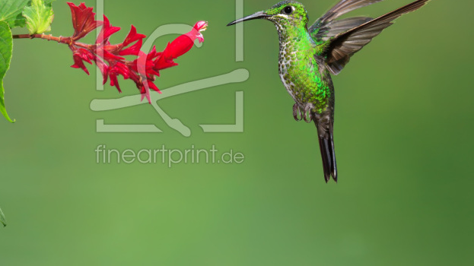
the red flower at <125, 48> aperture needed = 0.034m.
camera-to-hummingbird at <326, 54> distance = 0.519m.
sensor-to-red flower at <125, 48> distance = 0.427m.
